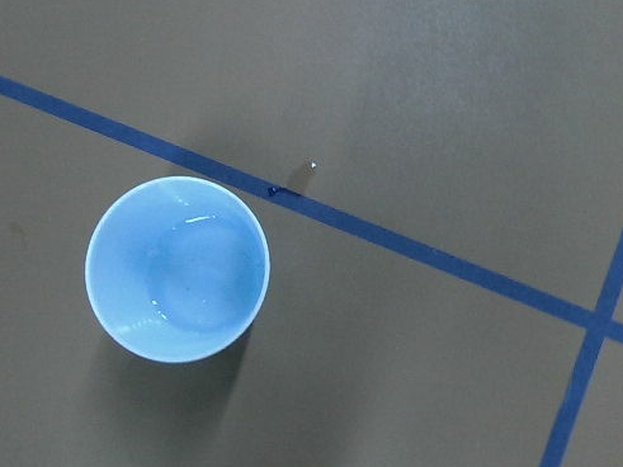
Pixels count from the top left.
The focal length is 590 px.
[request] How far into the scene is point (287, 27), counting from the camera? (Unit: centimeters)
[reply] 33.8 cm
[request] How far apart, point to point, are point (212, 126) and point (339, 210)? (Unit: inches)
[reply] 3.4 in
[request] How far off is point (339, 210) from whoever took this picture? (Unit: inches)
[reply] 12.8 in
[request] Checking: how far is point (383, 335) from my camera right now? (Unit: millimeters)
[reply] 318 mm
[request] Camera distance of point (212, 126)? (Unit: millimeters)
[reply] 333 mm
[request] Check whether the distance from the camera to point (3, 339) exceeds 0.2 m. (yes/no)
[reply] yes
